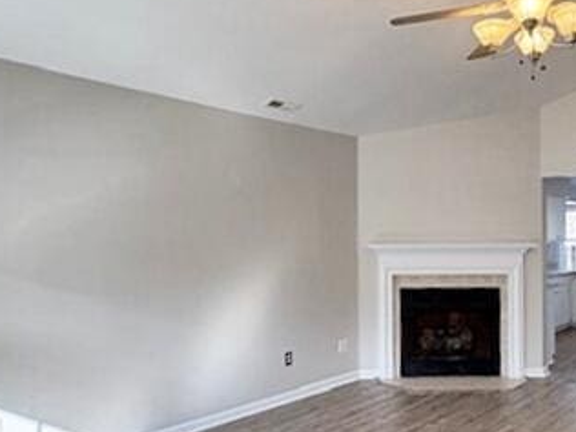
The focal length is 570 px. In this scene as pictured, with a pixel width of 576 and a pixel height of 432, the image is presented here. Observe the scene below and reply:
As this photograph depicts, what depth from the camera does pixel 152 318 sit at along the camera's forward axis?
4039 millimetres

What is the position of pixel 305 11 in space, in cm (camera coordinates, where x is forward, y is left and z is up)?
(328, -11, 115)

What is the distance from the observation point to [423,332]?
18.8 feet

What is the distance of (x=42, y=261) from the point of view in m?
3.55

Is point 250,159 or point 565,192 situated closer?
point 250,159

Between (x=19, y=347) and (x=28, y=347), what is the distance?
0.16 feet

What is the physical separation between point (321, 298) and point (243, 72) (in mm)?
2277

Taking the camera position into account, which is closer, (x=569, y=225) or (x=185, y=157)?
(x=185, y=157)

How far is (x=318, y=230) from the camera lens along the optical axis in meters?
5.27

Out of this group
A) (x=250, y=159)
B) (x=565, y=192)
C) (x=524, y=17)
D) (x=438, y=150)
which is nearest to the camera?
(x=524, y=17)

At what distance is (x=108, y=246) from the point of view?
151 inches

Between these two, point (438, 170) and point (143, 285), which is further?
point (438, 170)

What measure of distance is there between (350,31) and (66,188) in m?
1.99

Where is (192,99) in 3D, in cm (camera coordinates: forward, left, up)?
(426, 67, 83)

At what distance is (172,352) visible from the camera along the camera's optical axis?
4139mm

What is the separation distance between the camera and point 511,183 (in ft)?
18.0

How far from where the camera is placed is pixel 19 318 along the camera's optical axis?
3.44 meters

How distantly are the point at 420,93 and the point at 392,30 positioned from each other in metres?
1.23

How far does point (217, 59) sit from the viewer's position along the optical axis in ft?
12.2

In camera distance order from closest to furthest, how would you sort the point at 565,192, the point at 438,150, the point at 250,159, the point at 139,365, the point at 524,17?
the point at 524,17
the point at 139,365
the point at 250,159
the point at 438,150
the point at 565,192

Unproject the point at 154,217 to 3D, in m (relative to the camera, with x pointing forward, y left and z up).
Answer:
(4.08, 0.90, -0.02)

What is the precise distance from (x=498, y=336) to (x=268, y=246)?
253cm

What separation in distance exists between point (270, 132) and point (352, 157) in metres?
1.12
